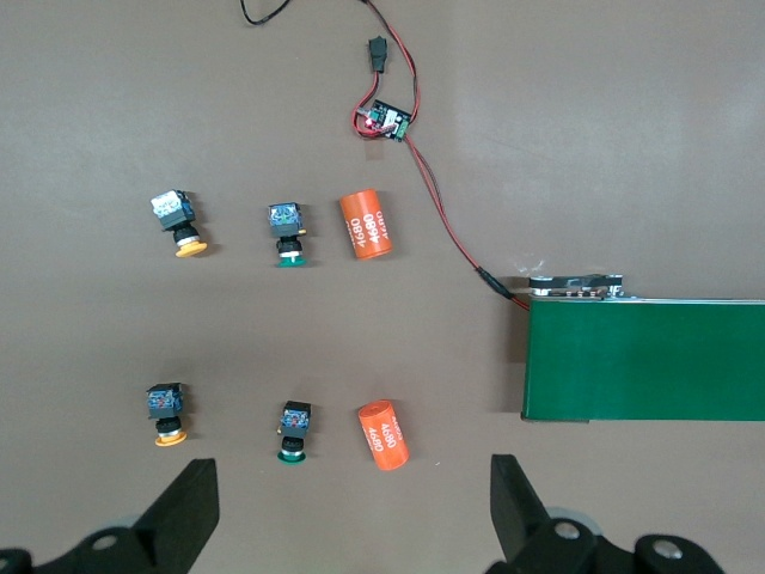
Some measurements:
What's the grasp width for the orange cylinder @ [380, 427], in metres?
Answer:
The real-world width of the orange cylinder @ [380, 427] is close to 0.045 metres.
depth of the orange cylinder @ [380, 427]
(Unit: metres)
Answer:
The camera is separated from the orange cylinder @ [380, 427] by 0.599 metres.
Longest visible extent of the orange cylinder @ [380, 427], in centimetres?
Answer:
Lengthwise, the orange cylinder @ [380, 427] comes in at around 8.9 centimetres.
